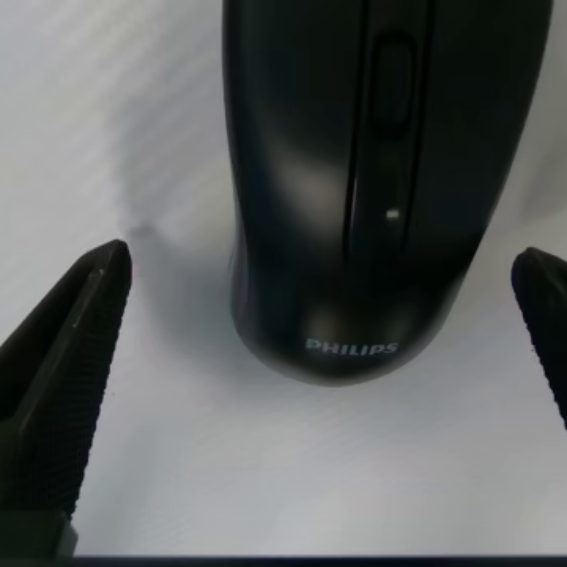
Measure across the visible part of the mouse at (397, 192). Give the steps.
True size ≈ 5.2 cm
Endpoints: (235, 192), (500, 192)
Size in the image = 500 - 235 = 265 px
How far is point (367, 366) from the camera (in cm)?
11.5
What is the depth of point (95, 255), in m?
0.11
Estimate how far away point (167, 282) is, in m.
0.14
